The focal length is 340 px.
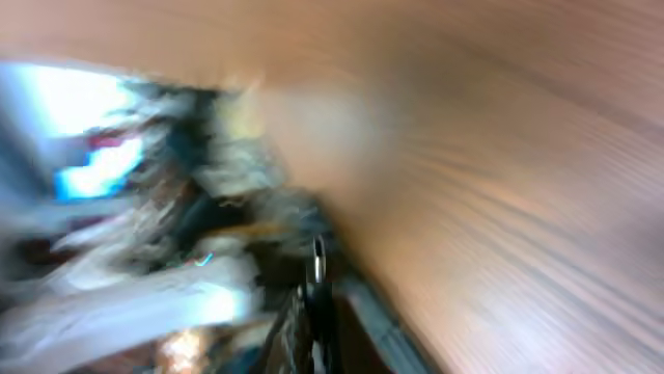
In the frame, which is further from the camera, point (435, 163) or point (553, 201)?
point (435, 163)

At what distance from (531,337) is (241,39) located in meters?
0.75

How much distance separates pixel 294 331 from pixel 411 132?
1.189 feet

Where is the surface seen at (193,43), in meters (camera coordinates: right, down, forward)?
(-0.291, -0.307, 0.719)

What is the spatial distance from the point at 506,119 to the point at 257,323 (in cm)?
31.8

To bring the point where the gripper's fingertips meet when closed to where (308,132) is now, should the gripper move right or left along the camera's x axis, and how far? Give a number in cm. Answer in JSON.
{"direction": "left", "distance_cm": 3.6}

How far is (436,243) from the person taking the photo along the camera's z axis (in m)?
0.38

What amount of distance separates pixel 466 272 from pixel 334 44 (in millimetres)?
388

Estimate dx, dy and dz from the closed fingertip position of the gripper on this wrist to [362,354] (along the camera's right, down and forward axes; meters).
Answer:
(0.006, -0.005, -0.035)

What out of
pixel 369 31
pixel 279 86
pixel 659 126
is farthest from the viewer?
pixel 279 86

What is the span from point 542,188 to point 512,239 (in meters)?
0.05

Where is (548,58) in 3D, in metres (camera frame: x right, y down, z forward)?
(0.179, -0.104, 0.272)

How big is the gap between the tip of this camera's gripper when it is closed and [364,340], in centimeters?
3.1

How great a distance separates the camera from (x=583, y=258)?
0.26 m

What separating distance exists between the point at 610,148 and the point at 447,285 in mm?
199

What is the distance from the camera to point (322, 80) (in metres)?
0.57

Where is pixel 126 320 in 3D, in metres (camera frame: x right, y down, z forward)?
(-0.194, 0.129, 0.319)

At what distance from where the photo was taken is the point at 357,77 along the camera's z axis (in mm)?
486

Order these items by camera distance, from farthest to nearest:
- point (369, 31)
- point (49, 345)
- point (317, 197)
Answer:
point (317, 197) > point (369, 31) > point (49, 345)

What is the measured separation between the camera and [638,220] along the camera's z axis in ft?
0.75

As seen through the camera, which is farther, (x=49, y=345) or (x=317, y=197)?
(x=317, y=197)

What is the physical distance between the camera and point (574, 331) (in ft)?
0.86

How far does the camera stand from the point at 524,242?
0.29 m

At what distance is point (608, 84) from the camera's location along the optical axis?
24.0cm

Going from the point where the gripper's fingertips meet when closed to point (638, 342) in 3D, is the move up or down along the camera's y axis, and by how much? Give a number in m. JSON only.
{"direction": "down", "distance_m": 0.073}

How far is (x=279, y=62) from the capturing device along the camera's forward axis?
705mm
